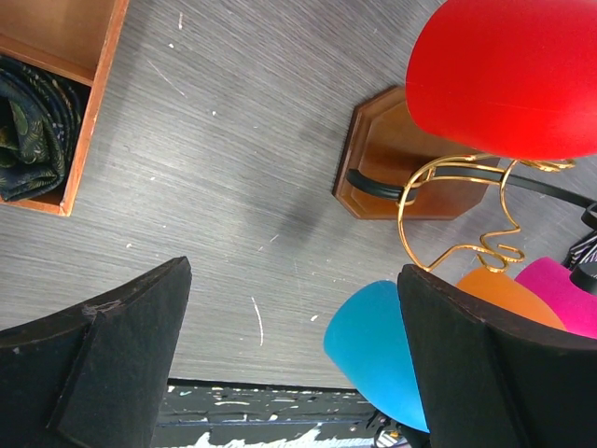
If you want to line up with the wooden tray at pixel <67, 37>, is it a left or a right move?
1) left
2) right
1
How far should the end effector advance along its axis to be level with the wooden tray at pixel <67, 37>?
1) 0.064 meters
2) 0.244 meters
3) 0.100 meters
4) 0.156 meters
4
